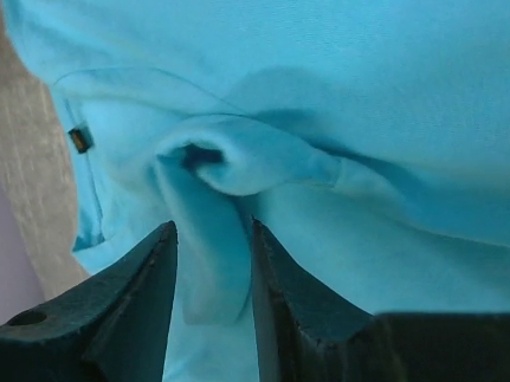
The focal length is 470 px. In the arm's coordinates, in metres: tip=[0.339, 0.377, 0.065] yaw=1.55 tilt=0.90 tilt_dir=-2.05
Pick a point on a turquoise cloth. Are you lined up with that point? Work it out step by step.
Turquoise cloth: pixel (363, 73)
Where the gripper would land if it went straight down: (297, 192)
Error right in the image ≈ 0.021 m
Error up in the image ≈ 0.050 m
Image right, in the arm's axes = (cos(yaw), sin(yaw)) = (cos(1.55), sin(1.55)) = (0.021, 1.000)
Image up, in the arm's axes = (-sin(yaw), cos(yaw)) = (-1.000, 0.021)
Move = error right × image right + error up × image up = 0.021 × (0.021, 1.000) + 0.050 × (-1.000, 0.021) = (-0.050, 0.022) m
New position = tip + move = (0.339, 0.377) + (-0.050, 0.022) = (0.289, 0.399) m
Length of the move = √((-0.050)² + 0.022²) = 0.055 m
Lined up (within 0.02 m)? 0.055 ≥ 0.02, so no
